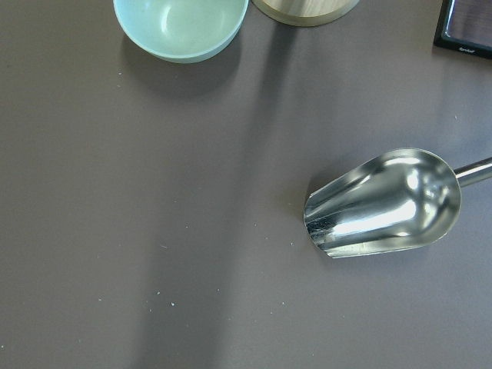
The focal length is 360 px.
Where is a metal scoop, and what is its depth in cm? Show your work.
Pixel: (397, 203)
Endpoints: (305, 212), (460, 191)
Size in the image = √((460 - 305)² + (212 - 191)²) = 156 px
Actual size ≈ 14.8 cm
Distance = focal length · actual size / size in the image = 360 · 14.8 / 156 = 34.2 cm
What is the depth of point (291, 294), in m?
0.376
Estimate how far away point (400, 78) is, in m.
0.388
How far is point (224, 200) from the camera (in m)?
0.386
